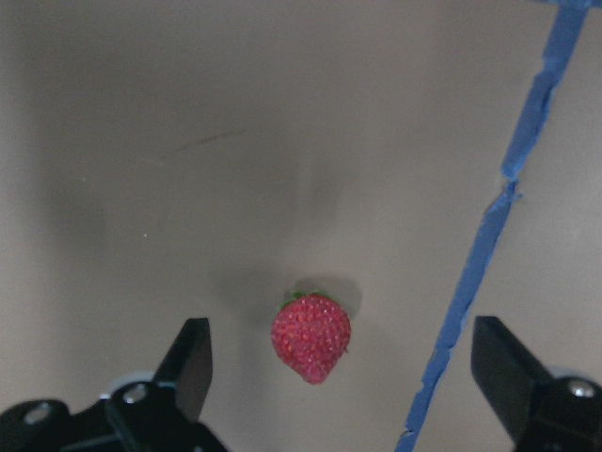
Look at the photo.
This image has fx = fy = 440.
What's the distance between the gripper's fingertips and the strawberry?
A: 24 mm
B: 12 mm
B
